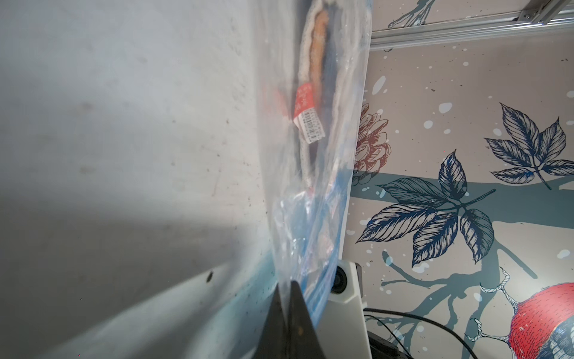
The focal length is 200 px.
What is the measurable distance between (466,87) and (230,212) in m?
0.778

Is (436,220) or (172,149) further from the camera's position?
(436,220)

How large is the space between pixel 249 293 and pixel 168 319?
55 millimetres

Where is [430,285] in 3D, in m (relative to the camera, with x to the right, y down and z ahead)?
(0.412, 0.292, 0.571)

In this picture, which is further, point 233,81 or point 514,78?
point 514,78

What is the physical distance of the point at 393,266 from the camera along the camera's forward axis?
0.615 m

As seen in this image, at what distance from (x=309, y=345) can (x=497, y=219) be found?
27.89 inches

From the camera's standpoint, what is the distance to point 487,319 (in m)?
0.519

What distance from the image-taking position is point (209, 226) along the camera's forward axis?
0.077 meters

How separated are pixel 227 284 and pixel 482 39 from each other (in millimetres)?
882

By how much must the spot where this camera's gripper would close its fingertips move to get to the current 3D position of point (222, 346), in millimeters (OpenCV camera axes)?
(-30, 27, 2)

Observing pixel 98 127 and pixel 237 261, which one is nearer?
pixel 98 127

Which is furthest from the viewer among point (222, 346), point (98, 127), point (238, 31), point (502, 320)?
point (502, 320)

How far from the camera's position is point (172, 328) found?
6.9cm

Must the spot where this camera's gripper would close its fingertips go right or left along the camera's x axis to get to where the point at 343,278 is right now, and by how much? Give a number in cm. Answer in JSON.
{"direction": "right", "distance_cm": 5.1}

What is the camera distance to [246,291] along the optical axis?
0.111 meters

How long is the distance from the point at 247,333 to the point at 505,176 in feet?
2.358

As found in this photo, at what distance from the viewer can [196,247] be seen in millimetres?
73

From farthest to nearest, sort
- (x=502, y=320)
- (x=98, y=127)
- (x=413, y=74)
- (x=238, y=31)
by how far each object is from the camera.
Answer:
(x=413, y=74), (x=502, y=320), (x=238, y=31), (x=98, y=127)

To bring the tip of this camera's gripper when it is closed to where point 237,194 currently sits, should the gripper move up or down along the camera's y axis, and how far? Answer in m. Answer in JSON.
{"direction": "up", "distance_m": 0.042}

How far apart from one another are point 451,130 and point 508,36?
11.22 inches

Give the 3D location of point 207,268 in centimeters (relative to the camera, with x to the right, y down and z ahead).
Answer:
(-3.1, 3.5, 8.0)

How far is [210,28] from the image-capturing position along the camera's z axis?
62 mm

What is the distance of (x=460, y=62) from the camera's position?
0.598 meters

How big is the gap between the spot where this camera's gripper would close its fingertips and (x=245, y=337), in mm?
50

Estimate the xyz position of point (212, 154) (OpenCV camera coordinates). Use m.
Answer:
(-0.026, -0.007, 0.071)

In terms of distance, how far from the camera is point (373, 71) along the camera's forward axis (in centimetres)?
69.9
